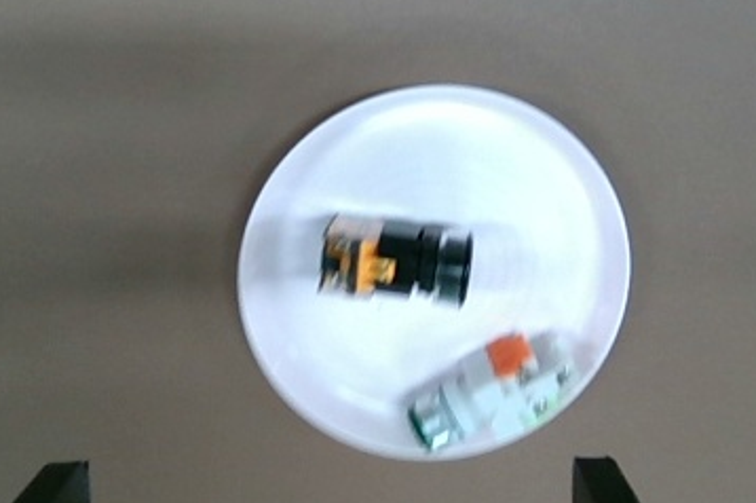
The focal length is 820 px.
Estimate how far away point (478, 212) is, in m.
0.393
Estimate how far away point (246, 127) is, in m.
0.382
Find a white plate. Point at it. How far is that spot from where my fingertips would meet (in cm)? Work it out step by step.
Where the fingertips would meet: pixel (331, 474), depth ≈ 16.4 cm
White plate: pixel (476, 161), depth ≈ 38.6 cm
Ahead = object depth − fingertip depth = 38.6 − 16.4 = 22.2 cm
Right of the fingertips ≈ 5.4 cm
Down from the fingertips ≈ -6.7 cm
Distance = √(ahead² + right² + down²) = √(22.2² + 5.4² + (-6.7)²) = 23.8 cm
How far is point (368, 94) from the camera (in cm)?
38.1
